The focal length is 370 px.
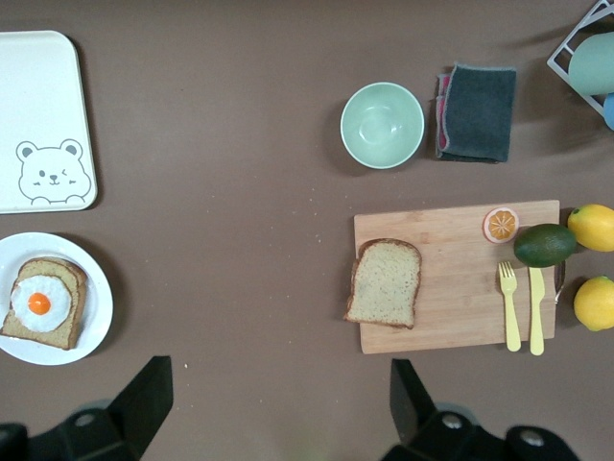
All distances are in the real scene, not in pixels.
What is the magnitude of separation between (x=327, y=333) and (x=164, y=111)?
451mm

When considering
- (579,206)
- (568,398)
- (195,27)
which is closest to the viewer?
(195,27)

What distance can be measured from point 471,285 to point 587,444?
39.3 centimetres

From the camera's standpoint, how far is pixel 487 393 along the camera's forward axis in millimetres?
660

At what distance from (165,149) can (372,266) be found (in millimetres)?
378

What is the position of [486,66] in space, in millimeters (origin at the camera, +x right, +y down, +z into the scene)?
(273, -254, 565)

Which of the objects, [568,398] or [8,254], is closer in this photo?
[8,254]

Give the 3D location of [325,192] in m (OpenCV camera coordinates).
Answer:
(0.026, -0.064, 0.600)

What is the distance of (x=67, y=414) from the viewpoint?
0.67m

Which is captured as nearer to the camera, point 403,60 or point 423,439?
point 423,439

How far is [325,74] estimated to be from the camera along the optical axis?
568mm

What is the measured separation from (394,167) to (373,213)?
0.08 meters

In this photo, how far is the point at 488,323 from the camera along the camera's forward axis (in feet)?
2.04

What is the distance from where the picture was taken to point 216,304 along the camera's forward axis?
633 mm

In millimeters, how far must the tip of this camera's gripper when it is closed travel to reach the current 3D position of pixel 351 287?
455

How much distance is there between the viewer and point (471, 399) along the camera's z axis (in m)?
0.66

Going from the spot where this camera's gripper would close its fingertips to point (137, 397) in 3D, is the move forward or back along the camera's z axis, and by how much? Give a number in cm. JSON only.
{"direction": "back", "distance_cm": 4.5}

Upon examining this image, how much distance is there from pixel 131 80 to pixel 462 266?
601 millimetres

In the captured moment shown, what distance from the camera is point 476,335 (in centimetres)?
62.6

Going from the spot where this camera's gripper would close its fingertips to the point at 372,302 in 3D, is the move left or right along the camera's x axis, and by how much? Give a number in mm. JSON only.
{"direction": "right", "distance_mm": 112}

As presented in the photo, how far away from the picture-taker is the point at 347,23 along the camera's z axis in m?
0.56

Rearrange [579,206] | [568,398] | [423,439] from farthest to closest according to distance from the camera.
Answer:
[568,398], [579,206], [423,439]

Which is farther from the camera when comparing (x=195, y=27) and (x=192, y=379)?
(x=192, y=379)

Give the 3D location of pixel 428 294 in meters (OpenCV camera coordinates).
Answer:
(0.197, 0.103, 0.614)

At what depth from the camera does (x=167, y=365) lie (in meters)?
0.15

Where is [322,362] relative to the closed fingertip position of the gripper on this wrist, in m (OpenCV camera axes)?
(0.035, 0.170, 0.488)

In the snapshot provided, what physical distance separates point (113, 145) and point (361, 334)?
0.51 m
